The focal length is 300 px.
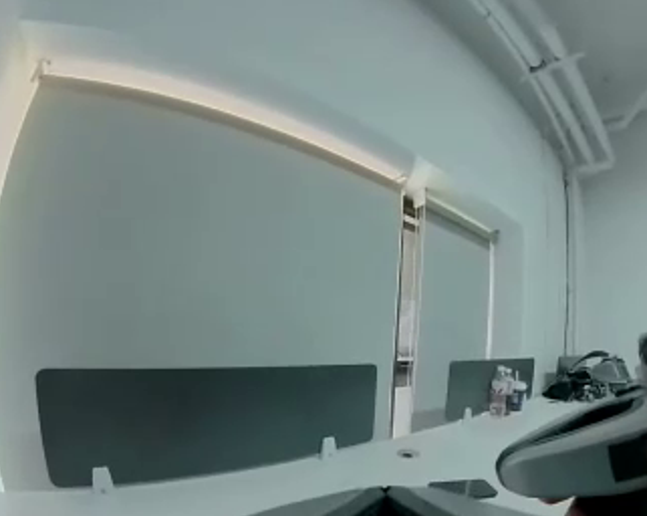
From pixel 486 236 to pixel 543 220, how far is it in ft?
2.196

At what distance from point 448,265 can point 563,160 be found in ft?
7.212

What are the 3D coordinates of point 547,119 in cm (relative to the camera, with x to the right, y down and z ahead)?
(177.7, -129.2, 216.8)

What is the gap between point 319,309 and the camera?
1.000m

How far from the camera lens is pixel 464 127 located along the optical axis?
1.470 m

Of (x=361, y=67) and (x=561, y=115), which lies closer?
(x=361, y=67)

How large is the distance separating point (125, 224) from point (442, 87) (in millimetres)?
1461

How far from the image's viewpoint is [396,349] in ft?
3.807

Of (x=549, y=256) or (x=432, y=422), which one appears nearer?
(x=432, y=422)

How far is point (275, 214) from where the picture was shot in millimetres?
984

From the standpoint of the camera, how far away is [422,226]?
4.564 ft

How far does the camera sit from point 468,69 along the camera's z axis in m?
1.653

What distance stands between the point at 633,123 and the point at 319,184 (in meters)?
3.372

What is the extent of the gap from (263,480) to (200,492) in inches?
5.45

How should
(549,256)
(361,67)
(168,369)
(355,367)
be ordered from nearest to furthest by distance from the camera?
(168,369)
(355,367)
(361,67)
(549,256)

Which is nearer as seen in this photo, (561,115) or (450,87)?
(450,87)

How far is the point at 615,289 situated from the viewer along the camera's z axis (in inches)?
77.28

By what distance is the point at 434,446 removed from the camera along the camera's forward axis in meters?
0.743

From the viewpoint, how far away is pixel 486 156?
1.554m

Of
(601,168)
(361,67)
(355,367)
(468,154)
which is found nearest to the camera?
(355,367)

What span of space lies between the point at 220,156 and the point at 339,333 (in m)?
0.667

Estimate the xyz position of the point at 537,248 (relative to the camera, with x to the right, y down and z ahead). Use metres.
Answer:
(1.378, -0.131, 1.731)

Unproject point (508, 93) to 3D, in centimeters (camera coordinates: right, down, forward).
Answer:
(125.7, -128.3, 195.7)
